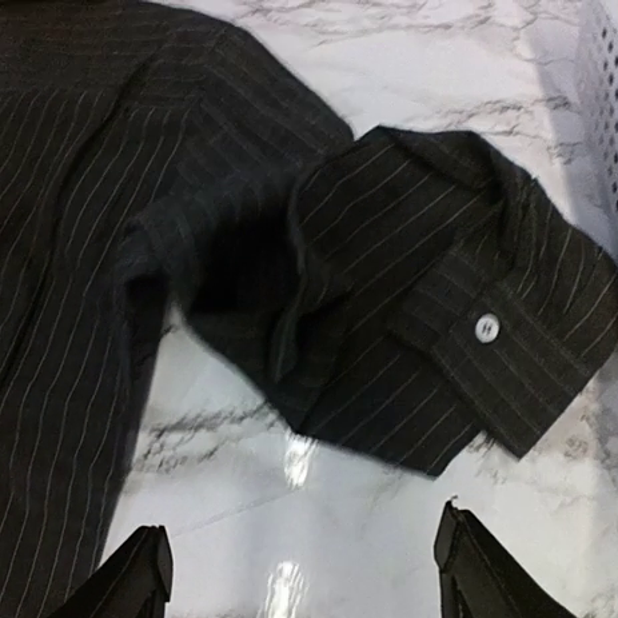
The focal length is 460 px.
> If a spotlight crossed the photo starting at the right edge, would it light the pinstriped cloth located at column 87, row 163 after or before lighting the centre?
After
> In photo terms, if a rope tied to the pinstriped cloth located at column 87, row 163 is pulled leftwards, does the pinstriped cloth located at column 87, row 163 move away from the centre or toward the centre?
Away from the centre
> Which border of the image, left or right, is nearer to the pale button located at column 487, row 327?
Right
